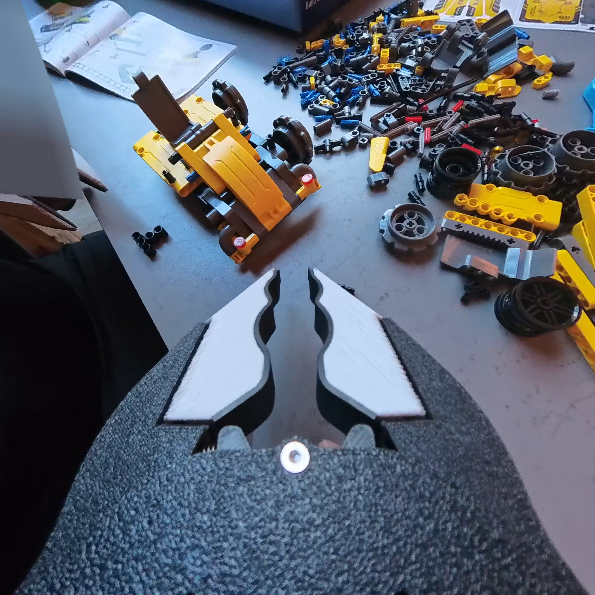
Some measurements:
<question>i need the depth for the surface at x=376, y=267</question>
<answer>6.9 in</answer>
<question>Which is at less depth: the surface at x=202, y=306 or the surface at x=105, y=211?</question>
<answer>The surface at x=202, y=306</answer>
<question>Is the camera closer to the surface at x=102, y=368 than to the surface at x=185, y=333?</question>
<answer>No</answer>
